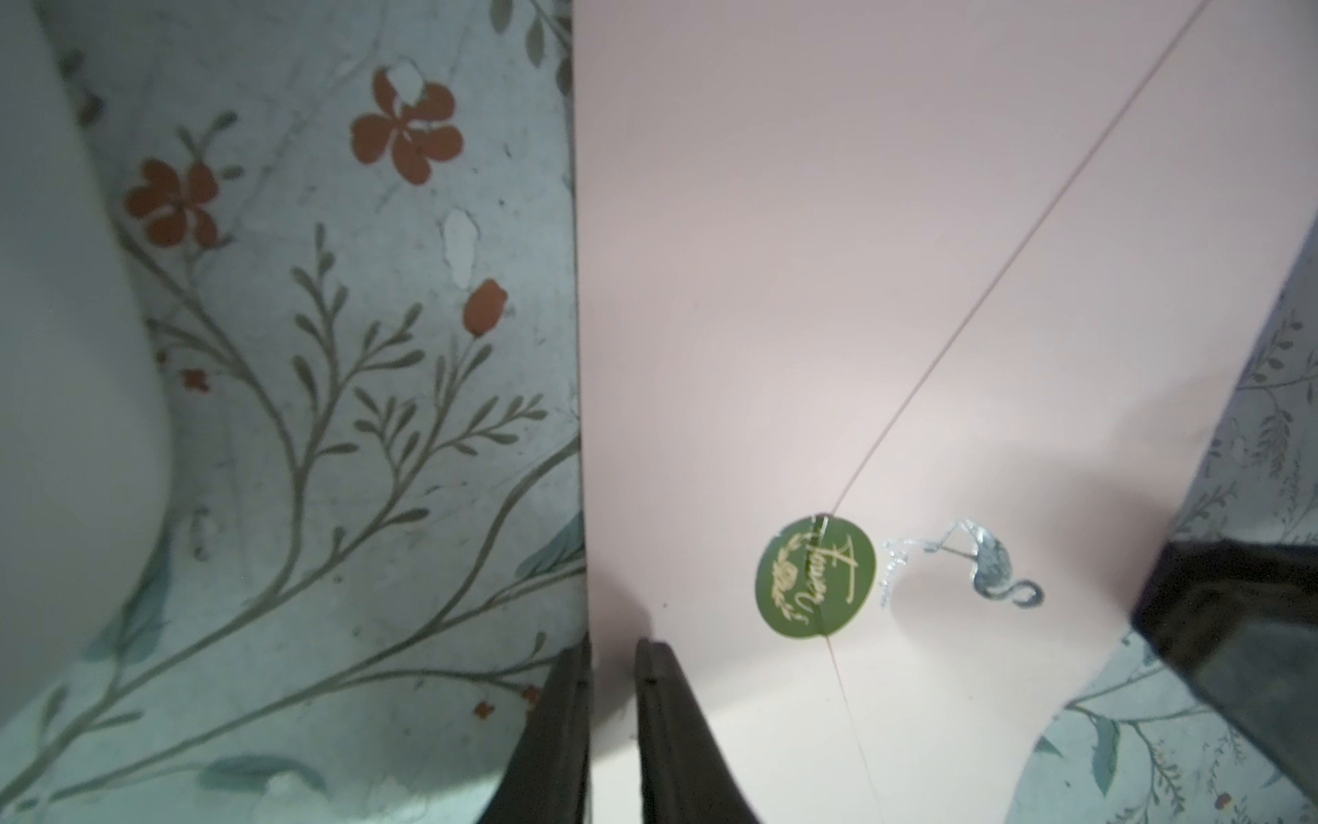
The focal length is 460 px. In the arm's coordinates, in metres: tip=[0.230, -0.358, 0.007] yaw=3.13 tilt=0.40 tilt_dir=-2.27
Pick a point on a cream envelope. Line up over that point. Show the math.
Cream envelope: pixel (940, 230)
Spot straight below the gripper: (628, 669)
Offset right in the image ≈ 0.059 m
Offset up in the image ≈ 0.082 m
Image right, in the arm's axes = (cos(yaw), sin(yaw)) = (cos(3.13), sin(3.13)) = (-1.000, 0.012)
Image up, in the arm's axes = (-sin(yaw), cos(yaw)) = (-0.012, -1.000)
Move = offset right · image right + offset up · image up = 0.059 · (-1.000, 0.012) + 0.082 · (-0.012, -1.000) = (-0.060, -0.081) m
Target = tip + move = (0.230, -0.358) + (-0.060, -0.081) = (0.170, -0.439) m
Length of the move = √((-0.060)² + (-0.081)²) = 0.101 m
Lined up before moving (within 0.02 m)? 0.101 ≥ 0.02, so no
